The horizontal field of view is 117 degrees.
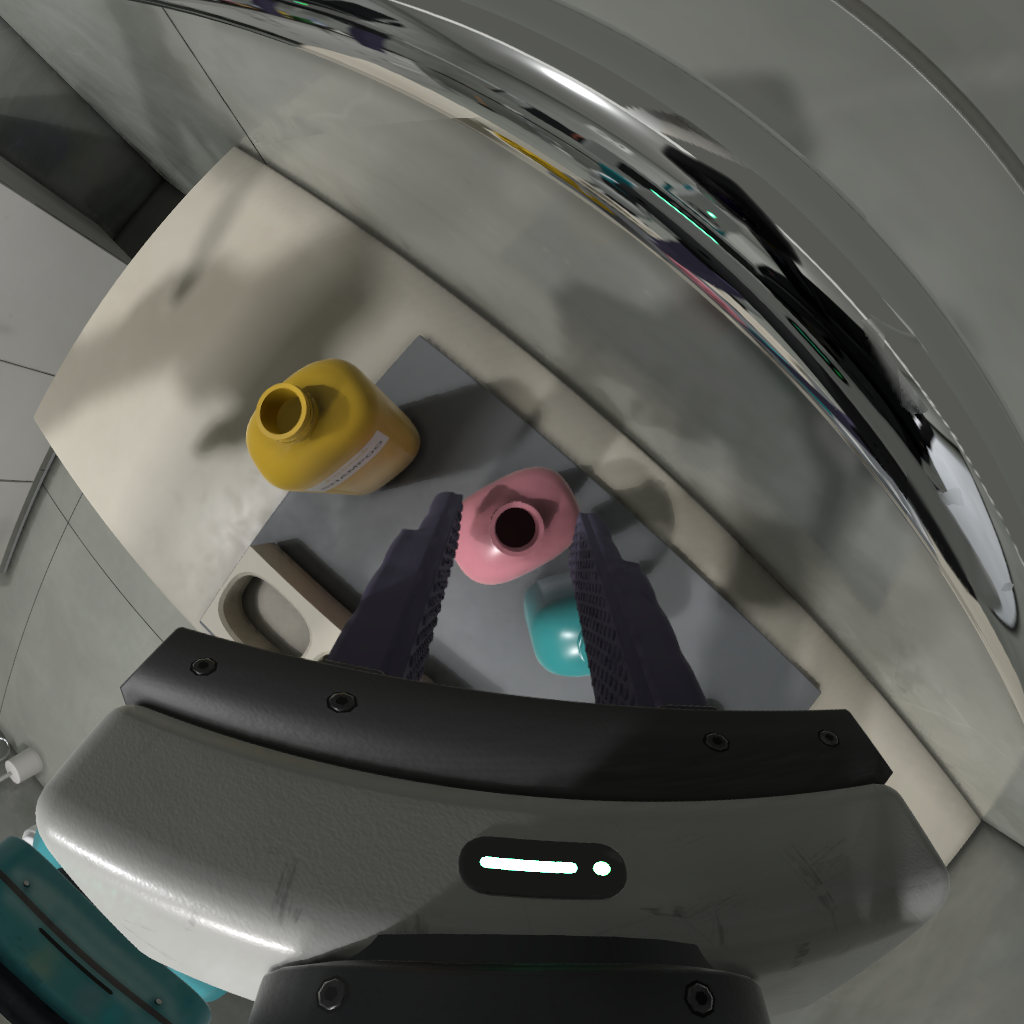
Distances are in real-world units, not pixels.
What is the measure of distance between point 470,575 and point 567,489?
0.206ft

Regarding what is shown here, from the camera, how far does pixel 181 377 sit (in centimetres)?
35.2

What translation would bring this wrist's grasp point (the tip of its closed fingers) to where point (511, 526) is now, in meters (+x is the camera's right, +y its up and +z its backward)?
(-0.002, -0.003, -0.144)

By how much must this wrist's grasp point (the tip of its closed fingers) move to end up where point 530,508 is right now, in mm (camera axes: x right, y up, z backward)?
(6, 9, -6)

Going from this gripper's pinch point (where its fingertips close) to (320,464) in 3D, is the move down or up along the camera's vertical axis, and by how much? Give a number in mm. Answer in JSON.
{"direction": "up", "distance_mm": 28}

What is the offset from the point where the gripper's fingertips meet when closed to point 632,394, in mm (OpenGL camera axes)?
(71, 79, -85)

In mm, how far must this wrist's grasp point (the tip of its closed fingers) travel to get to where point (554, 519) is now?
29

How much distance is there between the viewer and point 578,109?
0.106ft

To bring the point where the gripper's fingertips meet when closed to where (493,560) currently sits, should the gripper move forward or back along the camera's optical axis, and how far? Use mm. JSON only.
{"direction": "forward", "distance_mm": 23}

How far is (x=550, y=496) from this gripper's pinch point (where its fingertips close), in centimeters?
3.3

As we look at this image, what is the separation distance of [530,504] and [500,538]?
0.412 feet

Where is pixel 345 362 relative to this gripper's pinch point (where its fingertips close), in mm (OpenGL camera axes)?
(-78, 76, -7)

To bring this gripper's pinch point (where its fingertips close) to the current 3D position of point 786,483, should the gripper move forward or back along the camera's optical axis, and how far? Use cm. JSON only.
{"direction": "forward", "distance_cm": 2.3}

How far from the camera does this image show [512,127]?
3.7cm

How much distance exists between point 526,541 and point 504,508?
5.56 inches

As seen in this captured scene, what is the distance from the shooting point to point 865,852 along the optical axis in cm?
4.6

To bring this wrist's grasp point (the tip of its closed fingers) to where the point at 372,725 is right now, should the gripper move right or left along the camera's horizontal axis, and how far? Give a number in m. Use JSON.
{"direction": "left", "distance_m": 0.022}

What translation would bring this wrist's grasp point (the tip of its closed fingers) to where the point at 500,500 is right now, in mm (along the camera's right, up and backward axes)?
(-7, 13, -22)

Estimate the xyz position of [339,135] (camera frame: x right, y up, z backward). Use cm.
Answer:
(-10.0, 21.9, -22.4)

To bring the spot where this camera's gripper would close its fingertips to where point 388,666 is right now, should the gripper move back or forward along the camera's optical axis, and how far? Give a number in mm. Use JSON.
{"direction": "back", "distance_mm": 114}
